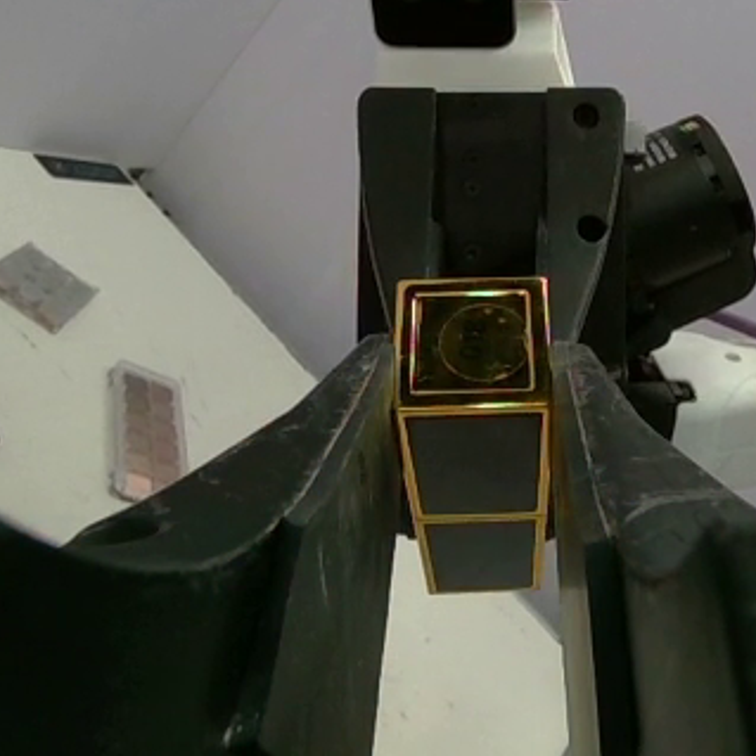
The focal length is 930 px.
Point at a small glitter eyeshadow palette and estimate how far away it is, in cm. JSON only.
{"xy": [22, 278], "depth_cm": 69.1}
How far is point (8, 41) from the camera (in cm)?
75.6
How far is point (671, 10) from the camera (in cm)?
86.3
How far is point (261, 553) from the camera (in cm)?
7.0
